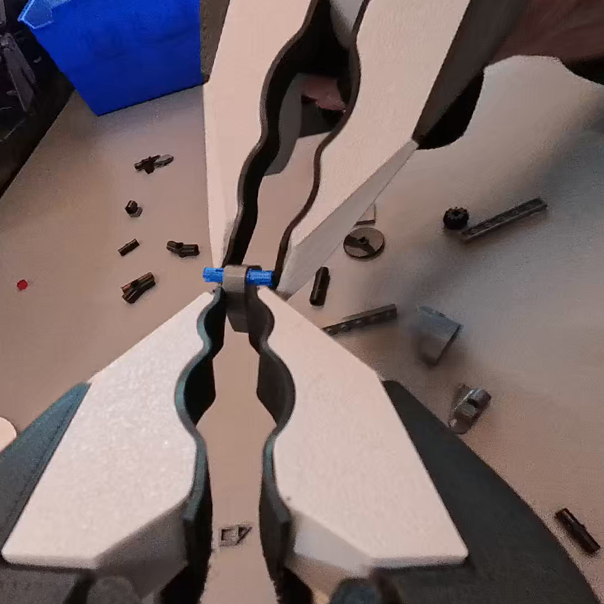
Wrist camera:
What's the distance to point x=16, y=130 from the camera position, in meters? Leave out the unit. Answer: 0.453
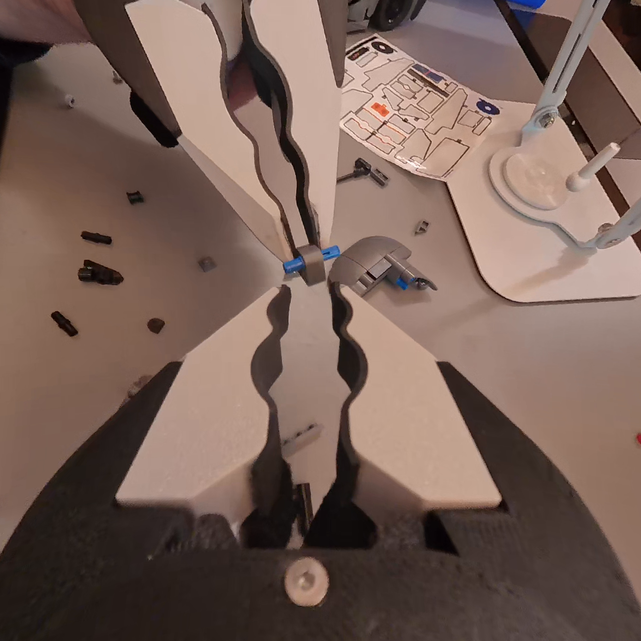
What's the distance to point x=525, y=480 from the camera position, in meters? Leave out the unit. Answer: 0.068
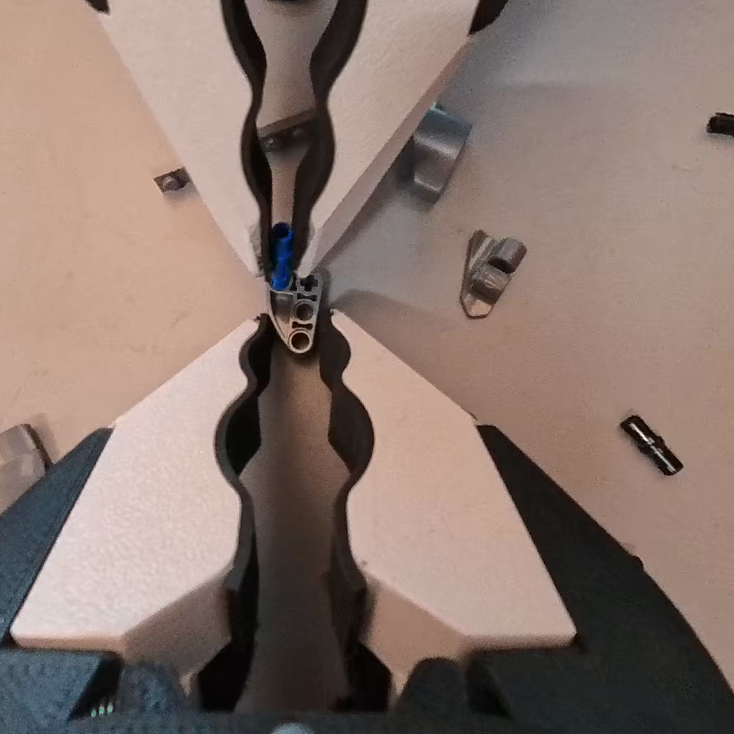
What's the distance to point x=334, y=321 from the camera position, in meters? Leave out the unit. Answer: 0.125
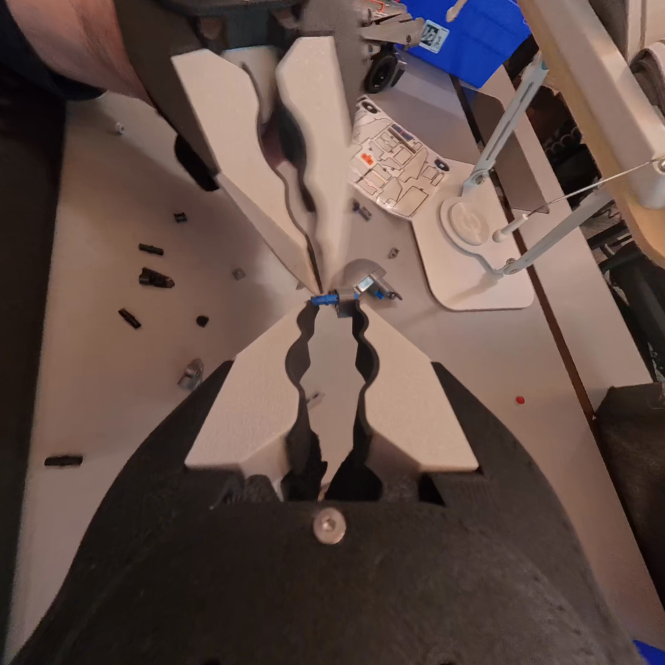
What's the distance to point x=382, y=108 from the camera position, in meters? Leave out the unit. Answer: 0.387
